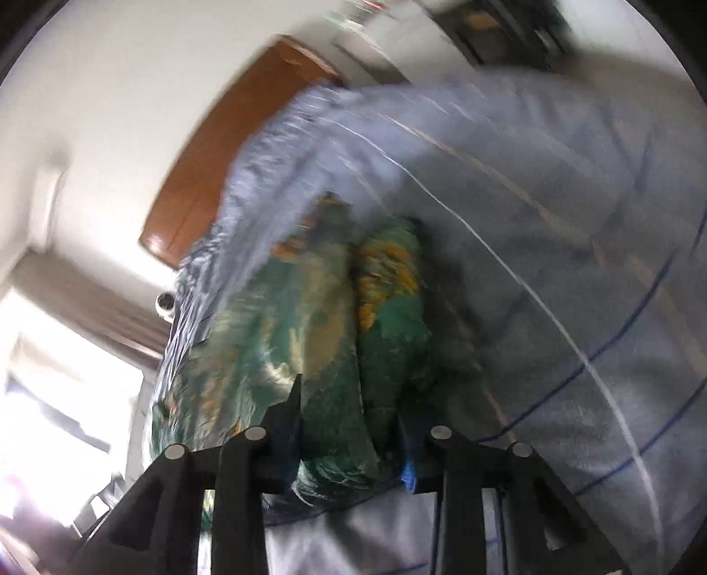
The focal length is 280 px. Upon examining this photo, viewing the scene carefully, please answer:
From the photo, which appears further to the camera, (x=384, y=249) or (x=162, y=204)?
(x=162, y=204)

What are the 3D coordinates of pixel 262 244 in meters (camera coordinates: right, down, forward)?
(-0.182, -0.087, 0.524)

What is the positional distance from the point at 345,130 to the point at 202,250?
1201 mm

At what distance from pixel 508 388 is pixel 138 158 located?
2.191m

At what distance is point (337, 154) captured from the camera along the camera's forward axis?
18.56 inches

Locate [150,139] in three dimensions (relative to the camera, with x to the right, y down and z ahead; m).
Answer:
(-1.351, -1.035, 1.266)

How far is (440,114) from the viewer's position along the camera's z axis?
0.233 m

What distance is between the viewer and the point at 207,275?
42.36 inches

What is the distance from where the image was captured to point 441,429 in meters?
0.073

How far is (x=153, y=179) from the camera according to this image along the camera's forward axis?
4.719 feet

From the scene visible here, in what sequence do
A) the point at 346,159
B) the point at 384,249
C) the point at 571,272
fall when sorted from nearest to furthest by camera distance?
the point at 571,272 < the point at 384,249 < the point at 346,159

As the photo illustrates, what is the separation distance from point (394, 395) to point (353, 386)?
15 millimetres

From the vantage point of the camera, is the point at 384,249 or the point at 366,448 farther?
the point at 384,249

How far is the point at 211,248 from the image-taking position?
4.376ft

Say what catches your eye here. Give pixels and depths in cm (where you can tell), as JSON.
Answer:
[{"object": "garment", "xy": [334, 347], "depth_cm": 10.3}, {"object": "window", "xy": [62, 378]}]

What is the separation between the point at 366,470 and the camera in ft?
0.241

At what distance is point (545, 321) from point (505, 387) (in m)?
0.032

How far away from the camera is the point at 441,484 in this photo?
0.057m
